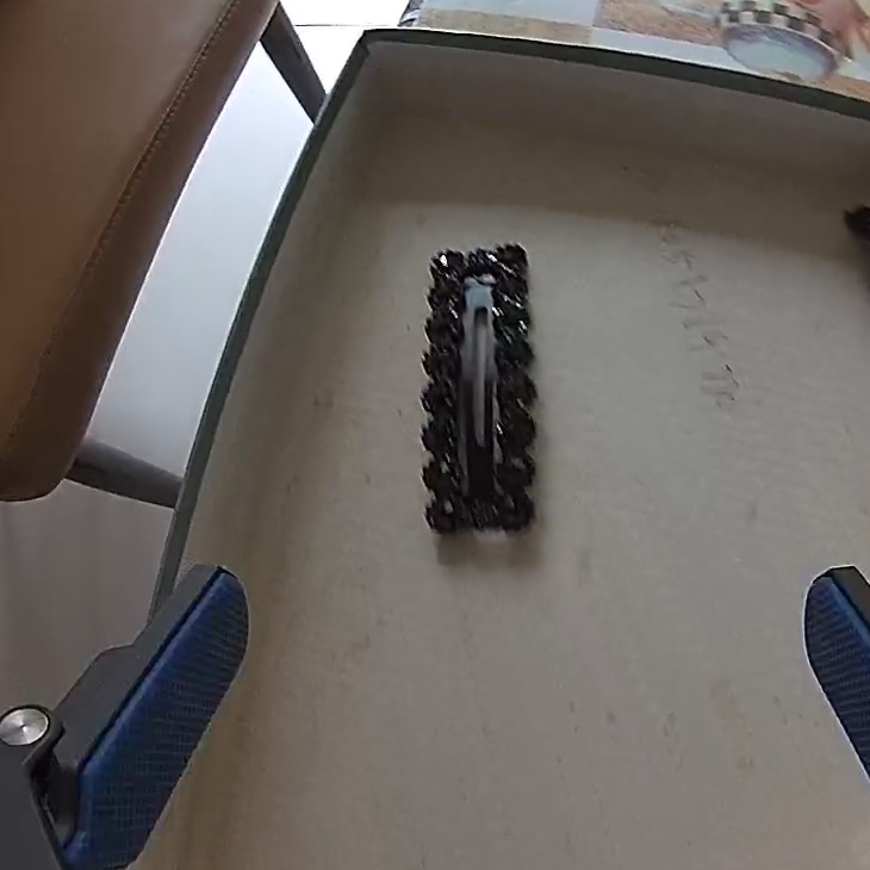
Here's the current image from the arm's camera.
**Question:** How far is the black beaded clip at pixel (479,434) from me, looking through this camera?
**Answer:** 18.8 centimetres.

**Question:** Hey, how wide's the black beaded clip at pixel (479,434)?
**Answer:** 2.8 centimetres.

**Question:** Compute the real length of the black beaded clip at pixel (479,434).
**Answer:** 7.7 centimetres.

